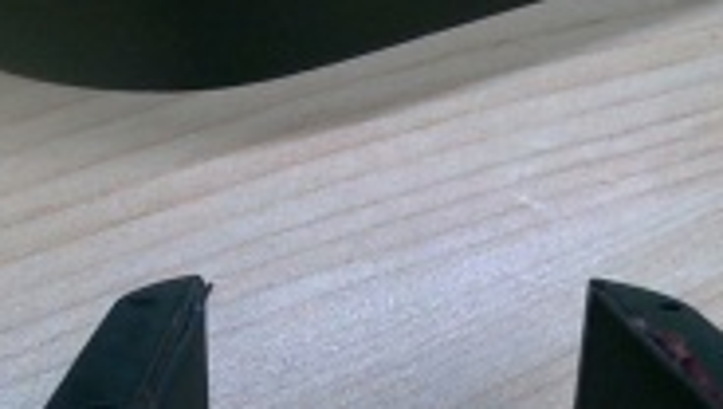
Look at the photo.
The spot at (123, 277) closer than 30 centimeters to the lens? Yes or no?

Yes.

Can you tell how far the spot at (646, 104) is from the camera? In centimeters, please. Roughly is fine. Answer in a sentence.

The z-distance from the camera to the spot at (646, 104) is 16 centimeters.

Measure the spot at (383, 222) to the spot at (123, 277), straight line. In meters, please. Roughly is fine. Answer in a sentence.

The straight-line distance between the spot at (383, 222) and the spot at (123, 277) is 0.04 meters.

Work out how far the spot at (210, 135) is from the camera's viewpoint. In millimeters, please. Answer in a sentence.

The distance from the camera to the spot at (210, 135) is 146 millimeters.

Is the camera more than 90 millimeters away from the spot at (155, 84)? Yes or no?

Yes.

